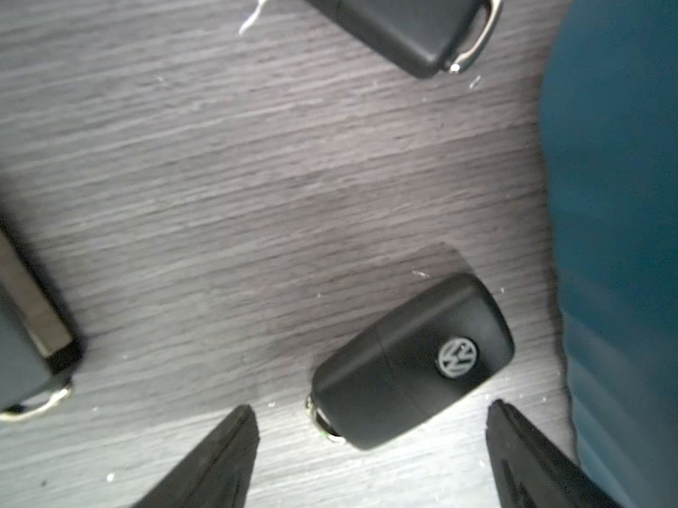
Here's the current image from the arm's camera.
How far does the badged car key at [412, 363] sit to either side of the jaws in m? Maybe 0.014 m right.
up or down, tool frame, gripper line to the badged car key at [412, 363], how far
(Unit: m) 0.019 m up relative to the gripper axis.
Tell me the along-axis distance from the gripper's tips to the badged car key at [412, 363]. (Unit: m) Approx. 0.005 m.
